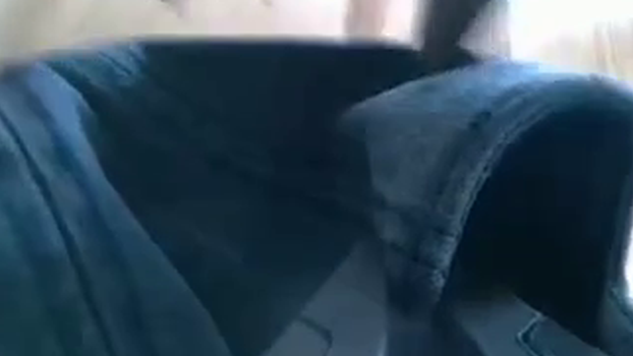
How far apart, point to point, are point (115, 333) and point (2, 14) (cm)? A rough figure will do. Answer in JSON.
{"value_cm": 9}
Estimate how far from the lens point (160, 331) is. Use cm. A rough figure will do. Answer in JSON.
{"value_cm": 16}
i need the depth for point (115, 333)
Use cm. A rough figure will do. Answer in JSON.
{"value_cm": 15}
Let me know the depth of point (380, 262). Use cm. A rough figure will do. Answer in JSON.
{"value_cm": 9}
Give me the depth of point (69, 50). Use cm. A rough figure will do. Answer in JSON.
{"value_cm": 17}
